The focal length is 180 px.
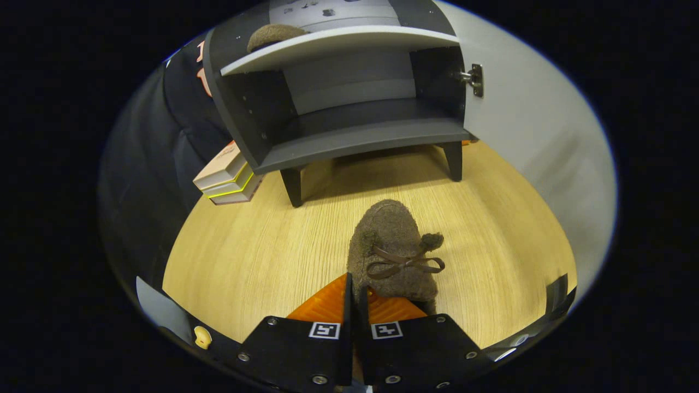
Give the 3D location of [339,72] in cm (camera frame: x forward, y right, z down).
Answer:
(13.5, -1.6, -15.4)

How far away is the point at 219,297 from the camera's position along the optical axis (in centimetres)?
8.3

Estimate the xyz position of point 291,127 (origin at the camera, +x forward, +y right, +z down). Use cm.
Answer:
(13.8, -5.6, -7.7)

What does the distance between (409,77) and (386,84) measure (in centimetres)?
2.9

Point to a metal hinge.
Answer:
[474,79]

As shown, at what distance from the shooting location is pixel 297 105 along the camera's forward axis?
0.532 ft

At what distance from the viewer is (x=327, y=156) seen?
0.10 meters

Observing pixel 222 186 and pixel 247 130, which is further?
pixel 222 186

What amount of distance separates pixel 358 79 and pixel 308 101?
60 mm

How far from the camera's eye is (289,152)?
3.96 inches

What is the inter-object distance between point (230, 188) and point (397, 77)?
0.21 meters

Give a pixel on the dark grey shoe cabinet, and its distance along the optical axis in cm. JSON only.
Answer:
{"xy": [349, 139], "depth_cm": 9.9}

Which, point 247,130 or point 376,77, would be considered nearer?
point 247,130

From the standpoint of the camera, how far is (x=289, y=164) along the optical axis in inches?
3.80

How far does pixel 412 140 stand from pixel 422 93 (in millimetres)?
112

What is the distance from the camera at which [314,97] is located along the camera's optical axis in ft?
0.51

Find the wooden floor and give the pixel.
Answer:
(262,245)

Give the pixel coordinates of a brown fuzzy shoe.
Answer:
[394,248]

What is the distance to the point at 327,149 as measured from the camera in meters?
0.09

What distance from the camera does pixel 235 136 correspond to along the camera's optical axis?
0.07m
